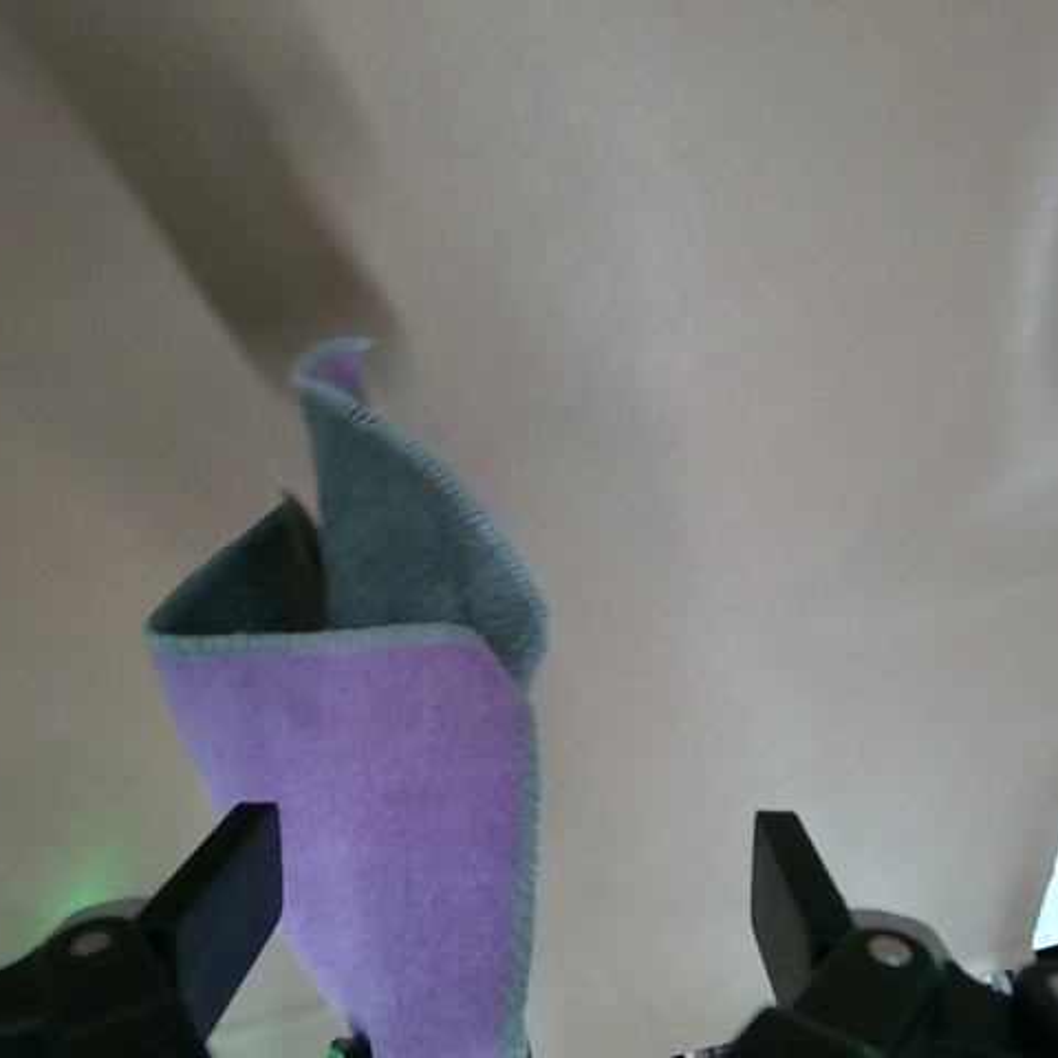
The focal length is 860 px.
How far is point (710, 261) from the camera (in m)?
0.37
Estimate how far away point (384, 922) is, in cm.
20.3
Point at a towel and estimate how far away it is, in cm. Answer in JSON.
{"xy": [351, 660], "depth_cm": 19.3}
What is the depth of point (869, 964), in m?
0.10
